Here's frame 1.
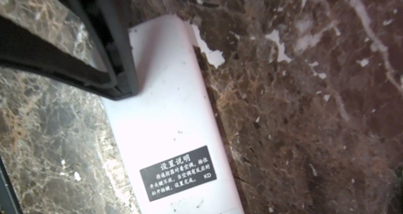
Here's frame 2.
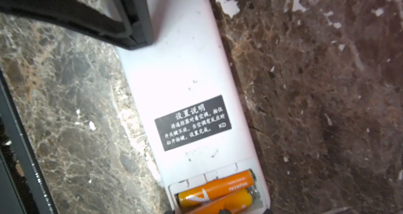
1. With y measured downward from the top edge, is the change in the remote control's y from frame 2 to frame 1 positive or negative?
Positive
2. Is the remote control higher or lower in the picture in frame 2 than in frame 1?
Higher
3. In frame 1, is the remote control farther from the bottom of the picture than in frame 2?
No
